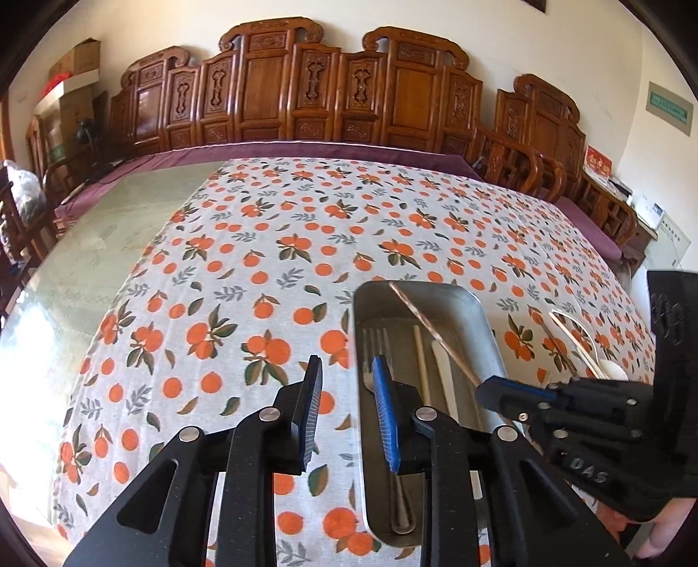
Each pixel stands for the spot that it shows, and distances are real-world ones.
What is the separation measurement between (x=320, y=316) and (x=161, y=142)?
1.51m

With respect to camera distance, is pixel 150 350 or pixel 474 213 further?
pixel 474 213

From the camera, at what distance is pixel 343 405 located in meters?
0.21

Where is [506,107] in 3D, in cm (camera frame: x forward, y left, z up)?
(94.7, -82.1, 98.4)

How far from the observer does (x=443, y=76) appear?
89.5 centimetres

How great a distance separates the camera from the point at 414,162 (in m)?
0.97

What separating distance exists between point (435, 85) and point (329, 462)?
55.89 inches

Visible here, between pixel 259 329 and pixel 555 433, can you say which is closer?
pixel 555 433

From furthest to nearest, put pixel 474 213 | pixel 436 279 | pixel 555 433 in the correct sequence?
pixel 474 213
pixel 436 279
pixel 555 433

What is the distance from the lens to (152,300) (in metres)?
0.26

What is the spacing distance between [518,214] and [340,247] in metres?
0.46

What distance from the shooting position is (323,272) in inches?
12.48

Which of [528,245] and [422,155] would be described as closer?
[528,245]

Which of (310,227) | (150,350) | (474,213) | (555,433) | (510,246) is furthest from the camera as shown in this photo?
(474,213)

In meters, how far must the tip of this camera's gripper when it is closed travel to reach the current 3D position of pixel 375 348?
0.12

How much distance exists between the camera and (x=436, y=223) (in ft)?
1.40

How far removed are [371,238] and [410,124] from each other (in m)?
1.03

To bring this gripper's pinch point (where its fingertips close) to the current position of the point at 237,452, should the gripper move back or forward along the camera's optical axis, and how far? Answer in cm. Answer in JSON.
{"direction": "back", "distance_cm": 6.9}

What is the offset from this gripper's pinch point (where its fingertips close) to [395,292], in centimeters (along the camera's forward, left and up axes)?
(11.4, -4.4, 3.8)

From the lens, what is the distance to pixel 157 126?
0.96 m

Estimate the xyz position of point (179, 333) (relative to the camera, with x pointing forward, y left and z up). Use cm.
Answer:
(23.8, 17.5, -3.8)

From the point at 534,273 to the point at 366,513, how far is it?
42.3 cm

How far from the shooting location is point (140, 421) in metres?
0.17

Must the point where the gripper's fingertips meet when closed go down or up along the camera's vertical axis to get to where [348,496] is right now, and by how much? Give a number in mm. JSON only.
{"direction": "down", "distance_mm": 113}

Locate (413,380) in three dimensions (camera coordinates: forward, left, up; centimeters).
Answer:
(22.9, -5.8, -7.5)

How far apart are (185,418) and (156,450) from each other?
1.72 inches

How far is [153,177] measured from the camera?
1.706ft
